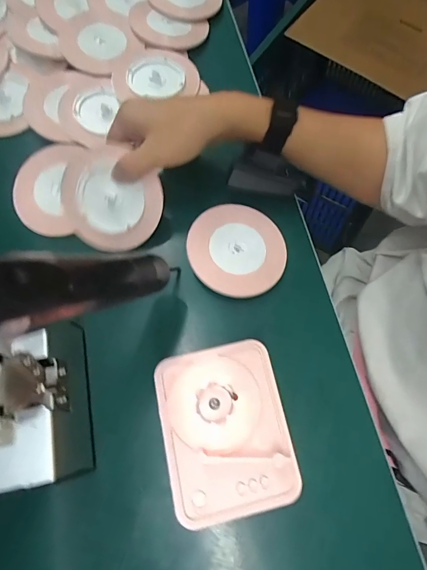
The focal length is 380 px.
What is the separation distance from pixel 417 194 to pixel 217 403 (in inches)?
10.65

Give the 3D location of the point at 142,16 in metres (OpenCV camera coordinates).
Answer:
(-0.090, -0.343, 0.487)

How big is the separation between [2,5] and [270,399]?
23.71 inches

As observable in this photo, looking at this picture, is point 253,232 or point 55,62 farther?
point 55,62

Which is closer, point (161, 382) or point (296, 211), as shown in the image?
point (161, 382)

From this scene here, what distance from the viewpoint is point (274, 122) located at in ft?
1.139

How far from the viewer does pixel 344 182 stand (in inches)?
15.28

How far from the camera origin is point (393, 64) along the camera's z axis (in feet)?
2.833

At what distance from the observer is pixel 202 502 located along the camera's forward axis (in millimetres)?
282

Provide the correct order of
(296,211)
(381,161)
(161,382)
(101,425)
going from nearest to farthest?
(161,382) < (381,161) < (296,211) < (101,425)

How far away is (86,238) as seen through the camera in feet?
1.308

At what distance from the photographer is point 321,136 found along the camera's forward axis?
35.8cm

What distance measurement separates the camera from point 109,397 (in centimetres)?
74.7

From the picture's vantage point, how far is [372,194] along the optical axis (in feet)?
1.278

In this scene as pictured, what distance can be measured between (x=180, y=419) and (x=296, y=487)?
0.335 ft

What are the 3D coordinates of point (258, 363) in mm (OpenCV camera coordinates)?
(39, 67, 317)

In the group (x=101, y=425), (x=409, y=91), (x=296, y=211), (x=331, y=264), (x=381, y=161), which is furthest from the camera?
(x=409, y=91)

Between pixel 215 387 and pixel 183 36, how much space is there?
1.440ft

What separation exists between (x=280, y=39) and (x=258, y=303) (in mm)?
817

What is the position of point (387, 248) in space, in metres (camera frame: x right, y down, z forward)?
(0.210, -0.043, 0.437)

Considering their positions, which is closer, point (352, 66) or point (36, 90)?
point (36, 90)

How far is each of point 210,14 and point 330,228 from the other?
26.36 inches

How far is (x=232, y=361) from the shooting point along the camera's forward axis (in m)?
0.317
